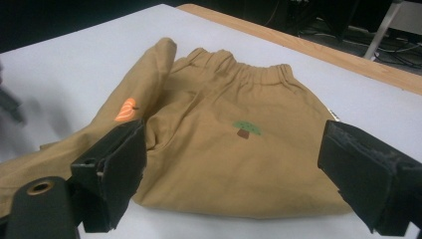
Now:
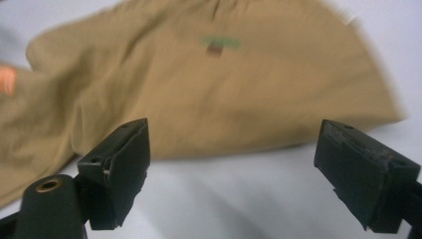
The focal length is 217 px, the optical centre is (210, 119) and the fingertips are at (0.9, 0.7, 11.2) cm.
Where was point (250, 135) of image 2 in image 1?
[264, 205]
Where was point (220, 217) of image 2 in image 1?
out of view
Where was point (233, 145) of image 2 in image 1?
[249, 212]
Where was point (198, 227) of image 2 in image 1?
out of view
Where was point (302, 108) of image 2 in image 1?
[303, 188]
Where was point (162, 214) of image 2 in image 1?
out of view
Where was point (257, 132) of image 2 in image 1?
[269, 204]
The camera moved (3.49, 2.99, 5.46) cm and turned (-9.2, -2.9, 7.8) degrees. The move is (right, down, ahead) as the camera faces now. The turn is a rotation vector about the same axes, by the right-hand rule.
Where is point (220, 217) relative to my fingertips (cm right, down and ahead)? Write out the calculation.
Match in image 1: out of view, so can't triangulate
Depth ≈ 12.4 cm
Right of the camera = (x - centre x) × depth / focal length = (220 - 210) × 12.4 / 217 = 0.6 cm
Down from the camera = (y - centre y) × depth / focal length = (217 - 119) × 12.4 / 217 = 5.6 cm
Offset = (right, down, depth) - fingertips = (0.6, 5.6, 12.4) - (0.9, 0.7, 11.2) = (-0.3, 4.9, 1.2) cm
Would closing now pinch that exact spot? no
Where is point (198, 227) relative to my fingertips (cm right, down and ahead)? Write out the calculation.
Match in image 1: out of view, so can't triangulate
Depth ≈ 12.3 cm
Right of the camera = (x - centre x) × depth / focal length = (198 - 210) × 12.3 / 217 = -0.7 cm
Down from the camera = (y - centre y) × depth / focal length = (227 - 119) × 12.3 / 217 = 6.1 cm
Offset = (right, down, depth) - fingertips = (-0.7, 6.1, 12.3) - (0.9, 0.7, 11.2) = (-1.6, 5.4, 1.1) cm
Would closing now pinch that exact spot? no
